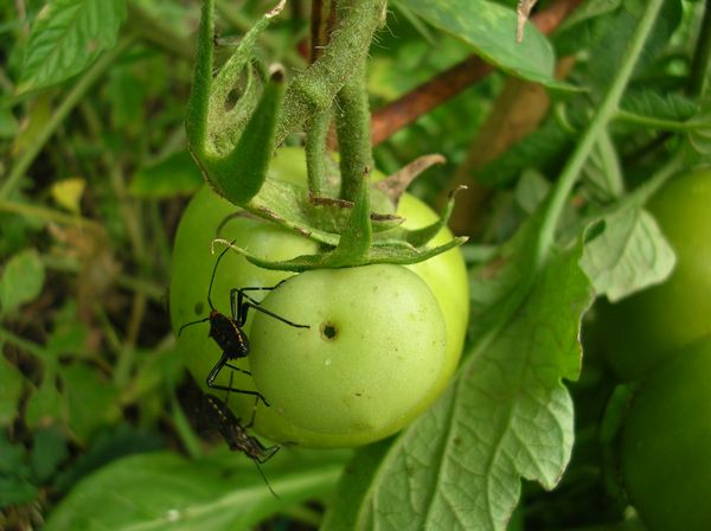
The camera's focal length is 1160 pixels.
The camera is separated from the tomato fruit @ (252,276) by 21.9 cm.
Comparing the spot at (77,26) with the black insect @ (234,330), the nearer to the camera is the black insect @ (234,330).
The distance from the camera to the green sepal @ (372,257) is 20.3 cm.
